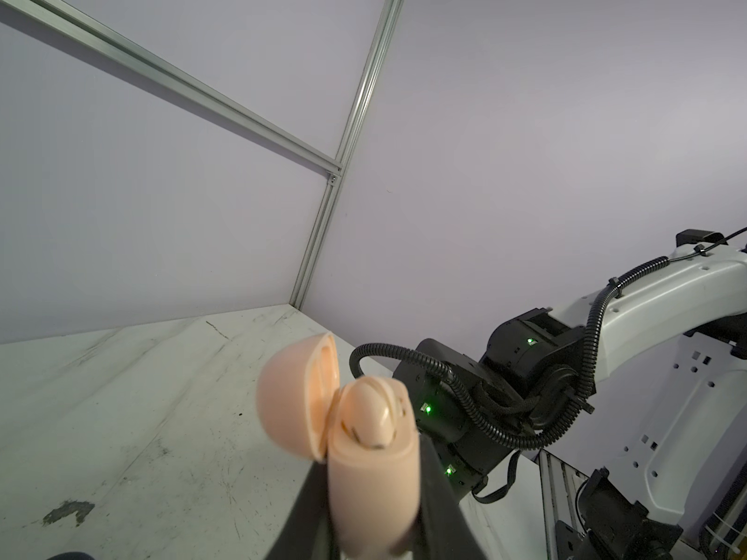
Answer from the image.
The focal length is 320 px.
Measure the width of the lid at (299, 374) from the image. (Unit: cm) 1.9 cm wide.
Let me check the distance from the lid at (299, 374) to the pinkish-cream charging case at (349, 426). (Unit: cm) Around 1.6 cm, point to point.
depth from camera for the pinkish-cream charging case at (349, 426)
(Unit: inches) 2.9 in, roughly.
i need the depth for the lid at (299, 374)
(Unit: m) Roughly 0.076 m from the viewpoint.
